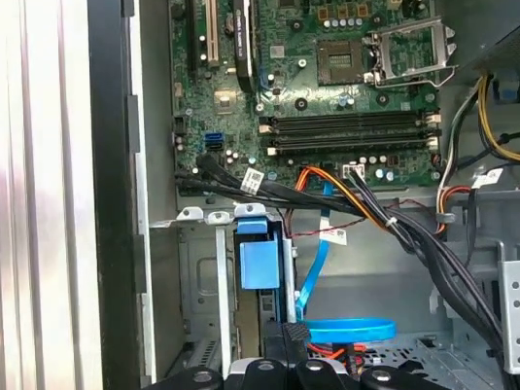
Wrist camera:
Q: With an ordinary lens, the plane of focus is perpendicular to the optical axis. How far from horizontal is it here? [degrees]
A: 3
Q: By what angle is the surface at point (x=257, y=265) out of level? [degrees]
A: 4
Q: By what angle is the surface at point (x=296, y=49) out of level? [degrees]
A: 1
